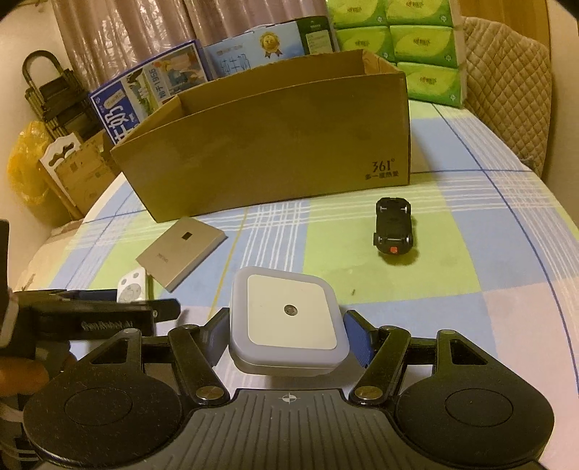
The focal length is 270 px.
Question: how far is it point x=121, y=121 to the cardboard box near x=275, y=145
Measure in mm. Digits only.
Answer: 485

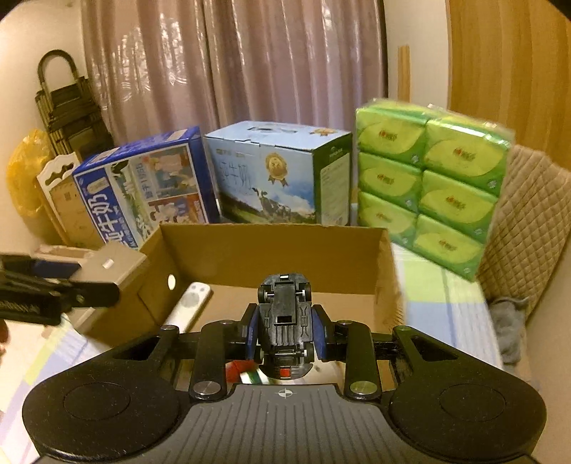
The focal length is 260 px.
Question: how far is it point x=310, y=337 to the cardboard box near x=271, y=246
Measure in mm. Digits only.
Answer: 254

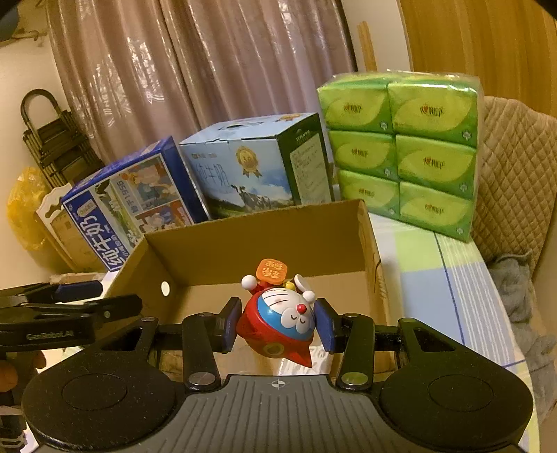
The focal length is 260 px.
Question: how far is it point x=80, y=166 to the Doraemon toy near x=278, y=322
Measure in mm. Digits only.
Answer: 2026

